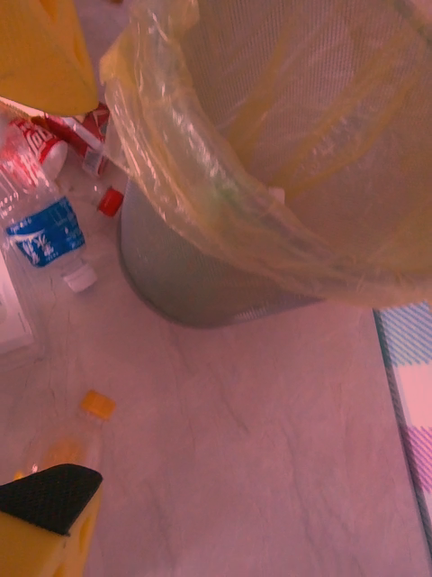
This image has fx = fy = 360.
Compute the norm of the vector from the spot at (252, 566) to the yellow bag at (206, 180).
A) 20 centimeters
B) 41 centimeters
B
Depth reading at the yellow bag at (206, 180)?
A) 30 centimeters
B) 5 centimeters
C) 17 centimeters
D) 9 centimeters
C
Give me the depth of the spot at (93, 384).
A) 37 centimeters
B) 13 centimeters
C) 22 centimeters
A
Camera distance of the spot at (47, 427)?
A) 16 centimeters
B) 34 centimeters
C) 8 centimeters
B
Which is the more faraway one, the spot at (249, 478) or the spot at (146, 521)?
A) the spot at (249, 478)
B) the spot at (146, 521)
A
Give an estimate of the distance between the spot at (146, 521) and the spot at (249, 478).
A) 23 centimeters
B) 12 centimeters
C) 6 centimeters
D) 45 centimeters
B
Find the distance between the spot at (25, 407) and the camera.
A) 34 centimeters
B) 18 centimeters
A
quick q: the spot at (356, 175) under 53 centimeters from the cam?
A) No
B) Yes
B
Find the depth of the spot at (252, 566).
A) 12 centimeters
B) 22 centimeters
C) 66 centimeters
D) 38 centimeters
D
